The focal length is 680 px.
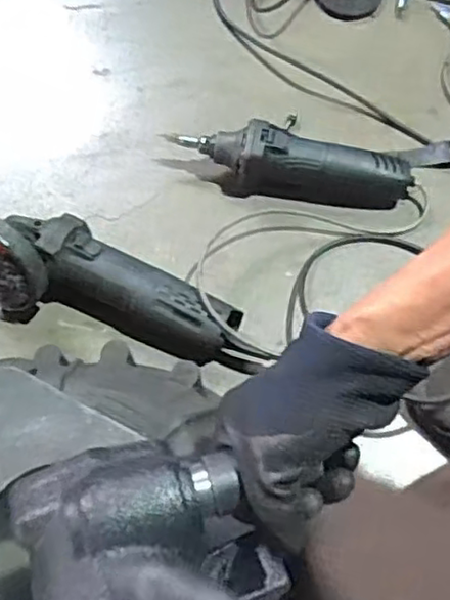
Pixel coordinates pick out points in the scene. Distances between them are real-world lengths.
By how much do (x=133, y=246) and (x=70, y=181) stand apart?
12.4 cm

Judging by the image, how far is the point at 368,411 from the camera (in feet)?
1.22

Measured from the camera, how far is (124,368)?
0.61 m

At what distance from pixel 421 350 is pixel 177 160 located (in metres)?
0.52

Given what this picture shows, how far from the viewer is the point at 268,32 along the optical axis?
89.7cm

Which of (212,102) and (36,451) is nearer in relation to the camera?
(36,451)

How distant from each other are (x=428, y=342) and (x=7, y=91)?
0.69 metres

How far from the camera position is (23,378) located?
1.719 ft

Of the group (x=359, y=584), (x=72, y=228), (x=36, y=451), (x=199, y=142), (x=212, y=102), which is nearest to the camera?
(x=36, y=451)

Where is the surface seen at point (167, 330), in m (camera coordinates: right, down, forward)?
(-0.059, 0.030, 0.700)

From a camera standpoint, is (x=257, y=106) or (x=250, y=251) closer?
(x=250, y=251)

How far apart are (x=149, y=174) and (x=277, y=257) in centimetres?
18.9

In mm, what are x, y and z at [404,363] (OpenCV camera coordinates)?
(96, 34, 364)

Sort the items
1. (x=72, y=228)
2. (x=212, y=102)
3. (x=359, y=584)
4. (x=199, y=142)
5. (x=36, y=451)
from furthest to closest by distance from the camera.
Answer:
(x=212, y=102) > (x=199, y=142) > (x=72, y=228) > (x=359, y=584) > (x=36, y=451)

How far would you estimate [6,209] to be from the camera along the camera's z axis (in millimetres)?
793

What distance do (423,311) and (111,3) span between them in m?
0.77

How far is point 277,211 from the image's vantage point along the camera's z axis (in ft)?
2.52

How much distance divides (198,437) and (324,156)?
0.38 meters

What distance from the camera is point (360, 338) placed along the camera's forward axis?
0.36 metres

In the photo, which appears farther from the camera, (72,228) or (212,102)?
(212,102)

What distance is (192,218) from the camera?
0.79 m

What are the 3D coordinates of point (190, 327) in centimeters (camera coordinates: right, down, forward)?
(-3.4, 2.6, 68.5)

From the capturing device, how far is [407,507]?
649 millimetres
